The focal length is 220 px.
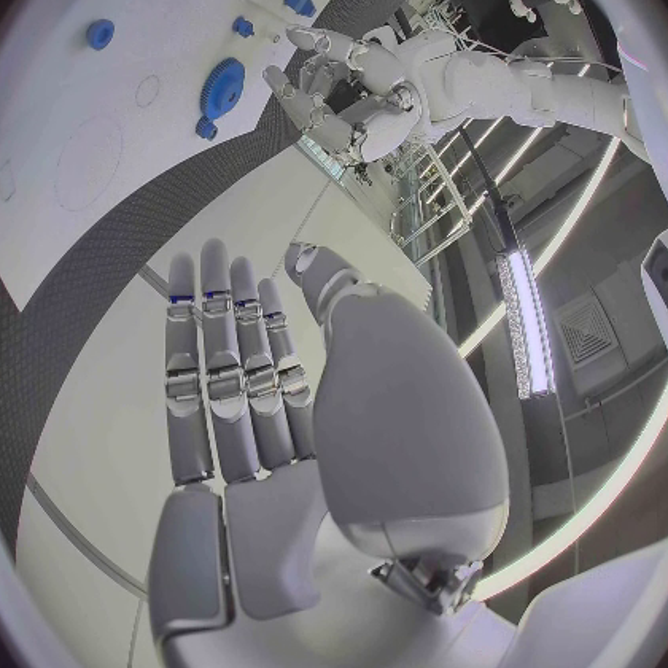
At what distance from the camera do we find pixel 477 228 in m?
2.17

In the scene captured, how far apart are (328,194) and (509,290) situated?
3.012 ft

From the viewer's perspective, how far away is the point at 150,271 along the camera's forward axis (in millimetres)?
787

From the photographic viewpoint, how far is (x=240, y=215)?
907mm

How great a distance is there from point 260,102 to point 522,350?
76.3 centimetres

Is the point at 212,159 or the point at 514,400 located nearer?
the point at 212,159

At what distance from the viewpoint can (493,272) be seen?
1.89 m

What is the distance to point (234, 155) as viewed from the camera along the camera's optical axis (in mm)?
314

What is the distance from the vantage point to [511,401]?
4.469ft

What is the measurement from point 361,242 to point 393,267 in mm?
231

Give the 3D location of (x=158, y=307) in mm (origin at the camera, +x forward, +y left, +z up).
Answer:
(831, 851, 98)

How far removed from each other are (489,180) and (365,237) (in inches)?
27.26

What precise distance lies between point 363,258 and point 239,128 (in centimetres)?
93.4

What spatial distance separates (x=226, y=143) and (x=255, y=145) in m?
0.13

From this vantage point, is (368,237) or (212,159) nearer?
(212,159)

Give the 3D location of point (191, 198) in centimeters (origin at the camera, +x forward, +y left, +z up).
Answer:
(27.3, 22.9, 17.4)

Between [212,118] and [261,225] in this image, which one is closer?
[212,118]

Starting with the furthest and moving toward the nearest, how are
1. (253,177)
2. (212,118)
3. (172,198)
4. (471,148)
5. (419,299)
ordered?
(419,299) > (253,177) > (471,148) > (172,198) > (212,118)

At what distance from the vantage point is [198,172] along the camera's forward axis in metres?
0.24

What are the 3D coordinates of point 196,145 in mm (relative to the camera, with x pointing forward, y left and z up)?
(195, 173, 188)

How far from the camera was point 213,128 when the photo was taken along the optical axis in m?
0.18

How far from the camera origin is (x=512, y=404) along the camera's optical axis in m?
1.34

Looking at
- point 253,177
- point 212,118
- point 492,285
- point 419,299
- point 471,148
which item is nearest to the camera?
point 212,118
